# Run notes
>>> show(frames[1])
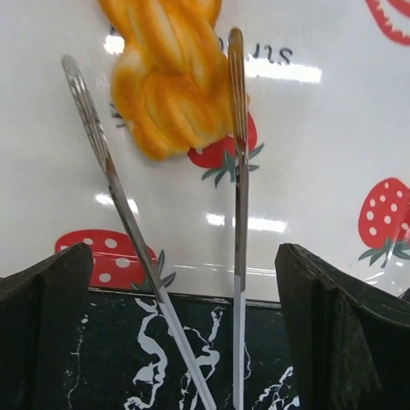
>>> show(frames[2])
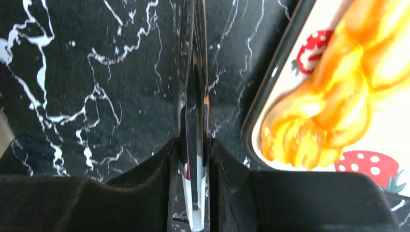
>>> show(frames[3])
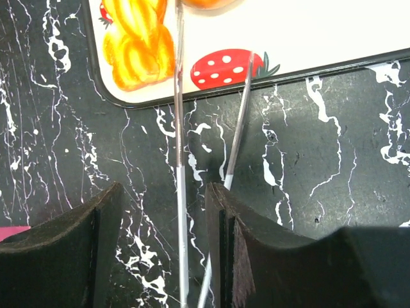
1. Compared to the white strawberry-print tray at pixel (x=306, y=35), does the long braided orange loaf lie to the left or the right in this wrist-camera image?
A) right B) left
B
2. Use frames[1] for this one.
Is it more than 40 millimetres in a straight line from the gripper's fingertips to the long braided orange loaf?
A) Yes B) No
A
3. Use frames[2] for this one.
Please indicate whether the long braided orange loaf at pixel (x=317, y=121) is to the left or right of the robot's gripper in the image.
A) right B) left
A
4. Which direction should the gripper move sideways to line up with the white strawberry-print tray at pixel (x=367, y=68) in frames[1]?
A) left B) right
B
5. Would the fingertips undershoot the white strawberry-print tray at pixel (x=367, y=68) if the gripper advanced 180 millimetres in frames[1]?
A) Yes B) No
B
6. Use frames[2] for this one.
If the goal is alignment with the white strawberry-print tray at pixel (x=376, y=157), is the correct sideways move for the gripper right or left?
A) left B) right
B
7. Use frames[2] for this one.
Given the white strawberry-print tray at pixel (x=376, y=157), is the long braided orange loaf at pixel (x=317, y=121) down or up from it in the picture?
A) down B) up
B
